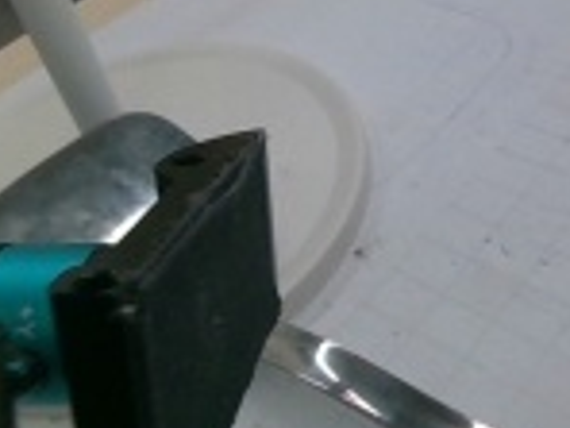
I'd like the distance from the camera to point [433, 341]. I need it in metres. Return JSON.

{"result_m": 0.31}

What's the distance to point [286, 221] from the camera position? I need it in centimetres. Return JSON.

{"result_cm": 35}

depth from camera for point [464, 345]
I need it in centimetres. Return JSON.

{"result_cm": 30}

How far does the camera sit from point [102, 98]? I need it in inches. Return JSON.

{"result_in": 14}

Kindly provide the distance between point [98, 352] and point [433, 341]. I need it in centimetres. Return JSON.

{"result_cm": 25}

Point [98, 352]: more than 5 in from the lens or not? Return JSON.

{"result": false}

